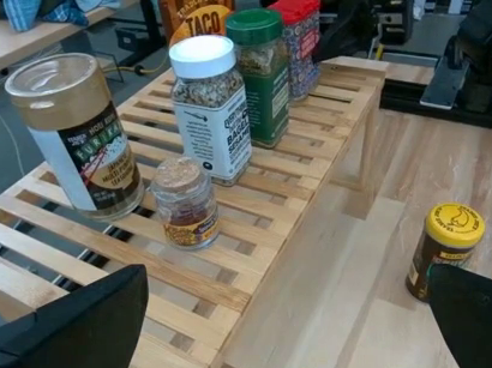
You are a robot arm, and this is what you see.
Question: Suppose the tan-lidded jar at pixel (58, 90) and the yellow-lidded jar at pixel (453, 233) trade spots. Would the tan-lidded jar at pixel (58, 90) then be the one farther right in the image?
Answer: yes

Question: Counting pixel columns from the left edge, does the yellow-lidded jar at pixel (453, 233) come before the middle column?
Answer: no

Question: Suppose a hand presses on the camera-view left side of the tan-lidded jar at pixel (58, 90) and shoves it sideways; will the tan-lidded jar at pixel (58, 90) go toward the gripper or away from the gripper?
Answer: toward the gripper

Question: Trimming the image upward from its lower edge, which of the yellow-lidded jar at pixel (453, 233) or the tan-lidded jar at pixel (58, 90) is the last to be trimmed off?
Answer: the tan-lidded jar

